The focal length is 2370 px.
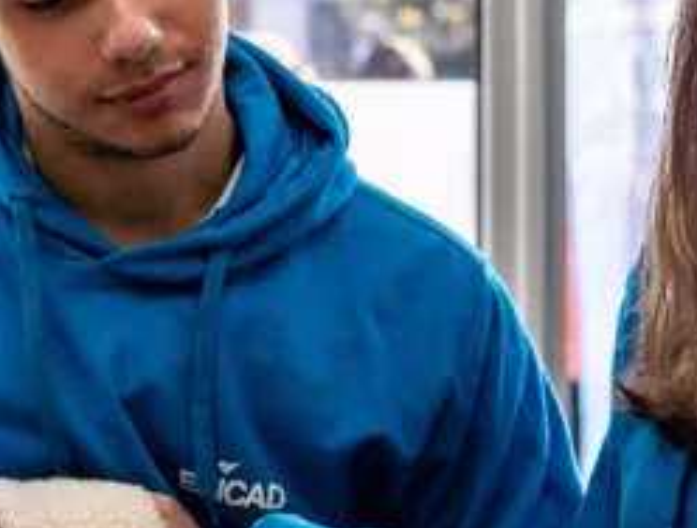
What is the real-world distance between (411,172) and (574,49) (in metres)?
0.30

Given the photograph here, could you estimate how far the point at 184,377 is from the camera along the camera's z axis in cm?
212

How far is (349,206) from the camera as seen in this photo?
7.32 feet

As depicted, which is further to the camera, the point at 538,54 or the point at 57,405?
the point at 538,54

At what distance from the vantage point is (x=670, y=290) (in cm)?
202

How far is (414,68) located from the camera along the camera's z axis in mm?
3490

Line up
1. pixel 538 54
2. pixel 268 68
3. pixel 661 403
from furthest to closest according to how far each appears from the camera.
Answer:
pixel 538 54
pixel 268 68
pixel 661 403

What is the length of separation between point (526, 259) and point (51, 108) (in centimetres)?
140

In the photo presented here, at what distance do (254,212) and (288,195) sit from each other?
0.13ft

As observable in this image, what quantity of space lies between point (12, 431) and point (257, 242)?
0.91ft

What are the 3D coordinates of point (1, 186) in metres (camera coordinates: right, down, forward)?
(-0.32, -0.07, 2.15)

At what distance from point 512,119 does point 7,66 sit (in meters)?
1.32

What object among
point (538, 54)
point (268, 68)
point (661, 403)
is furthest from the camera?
point (538, 54)

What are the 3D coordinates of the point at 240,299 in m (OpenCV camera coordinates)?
(-0.10, 0.03, 2.15)

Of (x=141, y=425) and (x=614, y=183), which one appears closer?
(x=141, y=425)

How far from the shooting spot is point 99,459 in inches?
82.5

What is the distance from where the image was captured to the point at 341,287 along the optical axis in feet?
7.15

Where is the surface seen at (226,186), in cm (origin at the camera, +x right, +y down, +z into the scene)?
(-11, -7, 222)

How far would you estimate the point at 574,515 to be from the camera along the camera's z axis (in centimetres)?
217

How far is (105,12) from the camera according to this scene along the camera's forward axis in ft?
6.63

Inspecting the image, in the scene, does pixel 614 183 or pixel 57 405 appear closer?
pixel 57 405

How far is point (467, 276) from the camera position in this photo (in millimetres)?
2208

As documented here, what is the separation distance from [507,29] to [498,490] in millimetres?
1279
